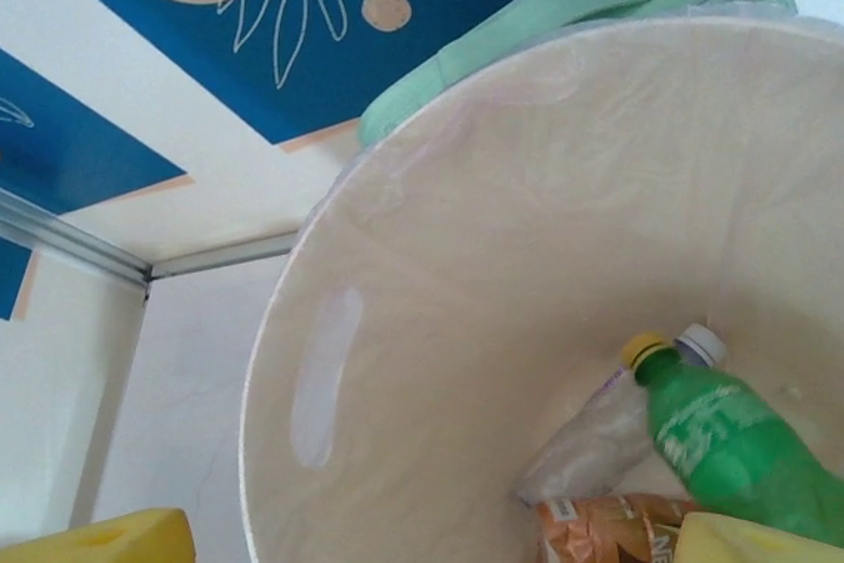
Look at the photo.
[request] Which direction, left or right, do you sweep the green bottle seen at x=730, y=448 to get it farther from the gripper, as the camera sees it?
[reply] right
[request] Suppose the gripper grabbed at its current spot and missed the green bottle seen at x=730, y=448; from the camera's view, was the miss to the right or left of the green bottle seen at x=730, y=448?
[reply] left
